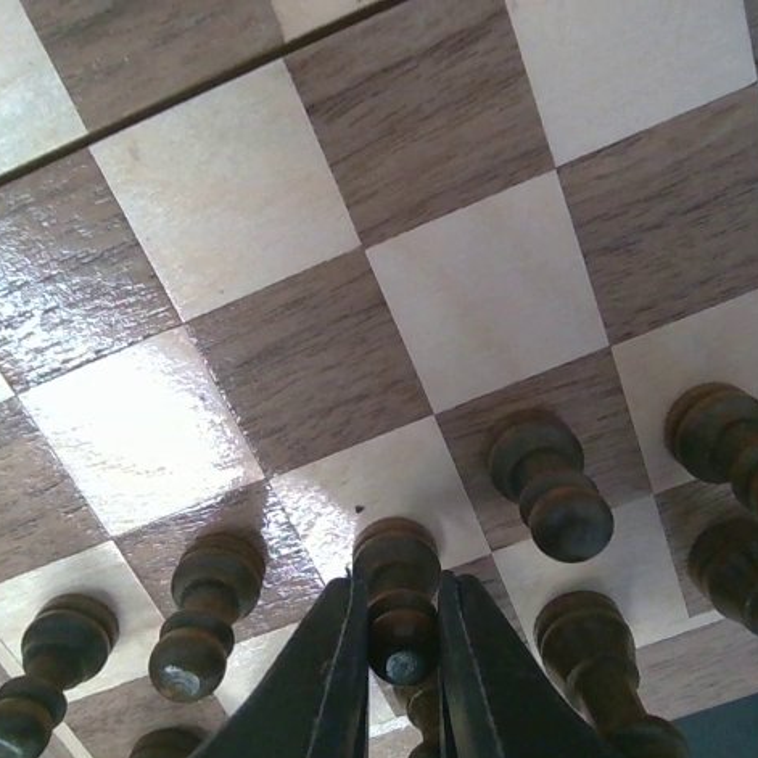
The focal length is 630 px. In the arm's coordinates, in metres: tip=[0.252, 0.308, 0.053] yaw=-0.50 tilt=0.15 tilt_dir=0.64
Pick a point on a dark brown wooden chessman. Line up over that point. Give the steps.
Dark brown wooden chessman: pixel (742, 567)
Where the gripper would land: (402, 607)
Error right in the image ~ 0.059 m
Error up in the image ~ -0.001 m
Image right, in the arm's axes = (cos(yaw), sin(yaw)) = (cos(-0.50), sin(-0.50)) = (0.878, -0.479)
Image up, in the arm's axes = (-sin(yaw), cos(yaw)) = (0.479, 0.878)
Move = error right * image right + error up * image up = 0.059 * (0.878, -0.479) + (-0.001) * (0.479, 0.878) = (0.051, -0.029) m
New position = tip + move = (0.252, 0.308) + (0.051, -0.029) = (0.303, 0.279) m
Length of the move = sqrt(0.051**2 + (-0.029)**2) = 0.059 m
Lined up to begin with (within 0.02 m)? 0.059 >= 0.02, so no
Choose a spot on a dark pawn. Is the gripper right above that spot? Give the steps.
Dark pawn: pixel (721, 438)
Where the gripper would land: (402, 607)
Error right in the image ~ 0.049 m
Error up in the image ~ 0.023 m
Image right, in the arm's axes = (cos(yaw), sin(yaw)) = (cos(-0.50), sin(-0.50)) = (0.878, -0.479)
Image up, in the arm's axes = (-sin(yaw), cos(yaw)) = (0.479, 0.878)
Move = error right * image right + error up * image up = 0.049 * (0.878, -0.479) + 0.023 * (0.479, 0.878) = (0.054, -0.003) m
New position = tip + move = (0.252, 0.308) + (0.054, -0.003) = (0.306, 0.305) m
Length of the move = sqrt(0.054**2 + (-0.003)**2) = 0.054 m
Lined up (within 0.02 m)? 0.054 >= 0.02, so no
